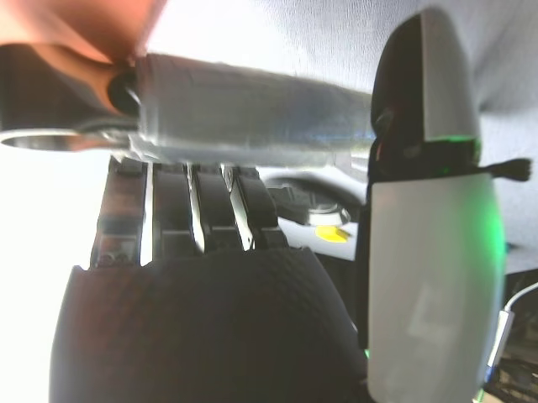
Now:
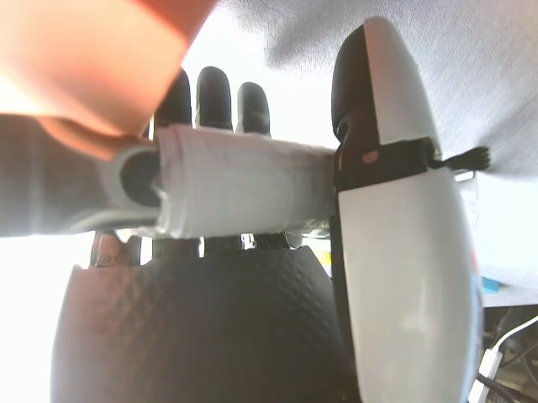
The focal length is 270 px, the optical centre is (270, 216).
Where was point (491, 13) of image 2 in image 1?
out of view
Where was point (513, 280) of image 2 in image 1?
[523, 238]
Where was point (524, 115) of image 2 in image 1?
[504, 44]
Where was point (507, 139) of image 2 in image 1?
[492, 74]
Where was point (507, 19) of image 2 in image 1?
out of view
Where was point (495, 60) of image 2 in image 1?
out of view
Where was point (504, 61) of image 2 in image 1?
out of view
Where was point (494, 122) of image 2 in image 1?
[477, 56]
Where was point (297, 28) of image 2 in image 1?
out of view
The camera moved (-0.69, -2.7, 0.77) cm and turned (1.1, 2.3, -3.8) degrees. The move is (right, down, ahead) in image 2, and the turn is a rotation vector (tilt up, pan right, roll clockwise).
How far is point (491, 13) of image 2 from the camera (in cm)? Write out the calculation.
Match in image 1: out of view, so can't triangulate
Depth by eye ≈ 9.2 cm
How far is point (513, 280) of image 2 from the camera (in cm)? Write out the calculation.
Match in image 1: (523, 238)
Lens distortion: too large to triangulate
Depth by eye ≈ 33.9 cm
